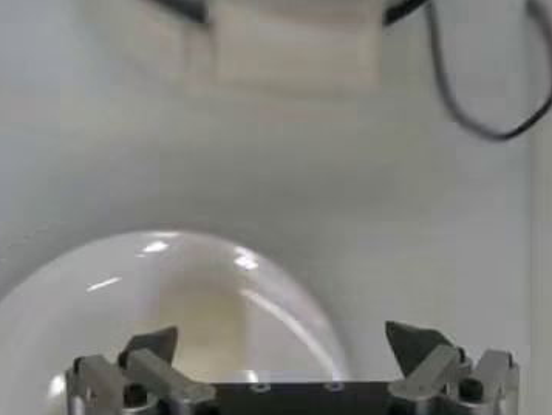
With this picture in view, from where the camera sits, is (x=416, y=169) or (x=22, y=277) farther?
(x=416, y=169)

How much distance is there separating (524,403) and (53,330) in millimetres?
426

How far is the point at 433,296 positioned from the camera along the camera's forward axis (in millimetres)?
464

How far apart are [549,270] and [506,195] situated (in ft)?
0.273

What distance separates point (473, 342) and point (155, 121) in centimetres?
34.6

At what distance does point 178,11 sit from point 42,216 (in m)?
0.205

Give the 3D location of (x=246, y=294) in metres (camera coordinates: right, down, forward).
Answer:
(-0.024, 0.071, 0.410)

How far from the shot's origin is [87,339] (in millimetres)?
382

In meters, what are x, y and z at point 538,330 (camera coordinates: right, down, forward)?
(0.251, 0.118, 0.488)

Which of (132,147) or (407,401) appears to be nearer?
(407,401)

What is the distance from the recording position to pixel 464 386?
0.519ft

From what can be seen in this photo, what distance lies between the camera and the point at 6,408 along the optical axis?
0.364 metres

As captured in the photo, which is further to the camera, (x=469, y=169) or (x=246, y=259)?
(x=469, y=169)

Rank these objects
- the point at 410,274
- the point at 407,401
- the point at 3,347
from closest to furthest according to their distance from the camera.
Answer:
the point at 407,401 → the point at 3,347 → the point at 410,274

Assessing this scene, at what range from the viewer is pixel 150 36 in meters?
0.412

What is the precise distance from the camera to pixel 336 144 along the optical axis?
1.474ft

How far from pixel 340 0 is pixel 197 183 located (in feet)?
0.712

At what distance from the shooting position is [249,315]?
41.2 cm

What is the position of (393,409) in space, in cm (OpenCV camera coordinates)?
(3.5, 6.0, 15.1)

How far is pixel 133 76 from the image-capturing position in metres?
0.409

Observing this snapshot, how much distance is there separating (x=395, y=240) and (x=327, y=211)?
0.226 ft

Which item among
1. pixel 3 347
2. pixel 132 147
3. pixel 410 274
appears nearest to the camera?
pixel 3 347

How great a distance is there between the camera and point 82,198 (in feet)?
1.288
